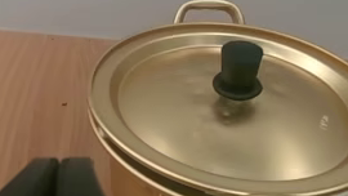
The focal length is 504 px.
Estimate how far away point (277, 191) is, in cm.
22.3
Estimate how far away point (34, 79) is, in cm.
43.0
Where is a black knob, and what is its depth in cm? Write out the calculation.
Pixel: (239, 70)
Opposite edges: (237, 100), (239, 40)
Size in the image = sqrt((239 - 237)^2 + (100 - 40)^2) = 60 px
Physical size: about 3.5 cm
Depth = focal length * physical size / size in the image = 504 * 3.5 / 60 = 29.4 cm
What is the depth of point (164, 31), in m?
0.35
